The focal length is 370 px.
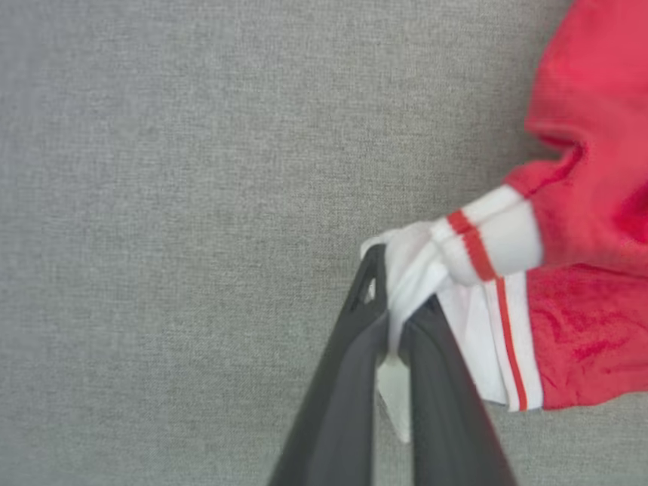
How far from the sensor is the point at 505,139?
160 millimetres

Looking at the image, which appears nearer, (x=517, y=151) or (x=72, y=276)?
(x=517, y=151)

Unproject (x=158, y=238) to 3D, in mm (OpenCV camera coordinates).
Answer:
(-75, -2, 180)

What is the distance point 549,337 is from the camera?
15.6 centimetres

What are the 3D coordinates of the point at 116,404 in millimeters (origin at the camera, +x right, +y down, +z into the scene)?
(-95, 75, 185)

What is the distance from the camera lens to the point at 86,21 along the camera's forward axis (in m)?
0.194

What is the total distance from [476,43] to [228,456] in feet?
0.749

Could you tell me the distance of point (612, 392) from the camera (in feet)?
0.509

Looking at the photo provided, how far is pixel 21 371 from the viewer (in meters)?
0.191

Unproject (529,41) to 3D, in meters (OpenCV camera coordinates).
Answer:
(0.098, -0.097, 0.160)

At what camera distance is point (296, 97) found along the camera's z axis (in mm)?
173

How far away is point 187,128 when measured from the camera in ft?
0.590

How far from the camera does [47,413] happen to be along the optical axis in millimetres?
190

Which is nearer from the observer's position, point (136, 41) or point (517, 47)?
point (517, 47)

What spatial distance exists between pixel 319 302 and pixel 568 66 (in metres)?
0.144

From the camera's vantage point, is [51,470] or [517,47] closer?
[517,47]

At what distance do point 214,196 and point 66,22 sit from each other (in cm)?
12.3

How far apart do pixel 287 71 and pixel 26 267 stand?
0.154 m

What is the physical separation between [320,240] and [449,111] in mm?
85

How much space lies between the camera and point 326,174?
0.170m

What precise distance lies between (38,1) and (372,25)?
17.5 cm
